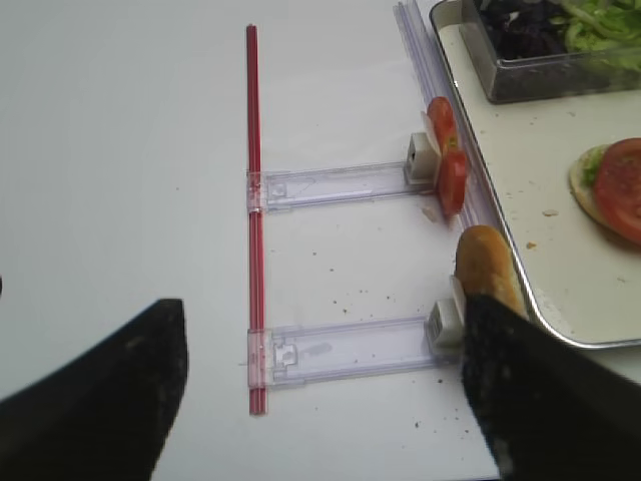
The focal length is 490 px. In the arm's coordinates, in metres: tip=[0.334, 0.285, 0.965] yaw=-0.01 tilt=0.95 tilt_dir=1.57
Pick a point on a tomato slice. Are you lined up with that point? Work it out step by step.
Tomato slice: at (617, 184)
Going straight down, the gripper lands at: (326, 455)
Error right in the image: about 0.212 m
Error up in the image: about 0.170 m
Image right, in the arm's axes = (cos(yaw), sin(yaw)) = (cos(-0.01), sin(-0.01)) = (1.000, -0.010)
Image up, in the arm's axes = (-sin(yaw), cos(yaw)) = (0.010, 1.000)
Move = error right * image right + error up * image up = 0.212 * (1.000, -0.010) + 0.170 * (0.010, 1.000) = (0.214, 0.168) m
New position = tip + move = (0.334, 0.285) + (0.214, 0.168) = (0.548, 0.453) m
Distance to move = sqrt(0.214^2 + 0.168^2) = 0.272 m
Lined up (within 0.02 m)? 0.272 >= 0.02, so no
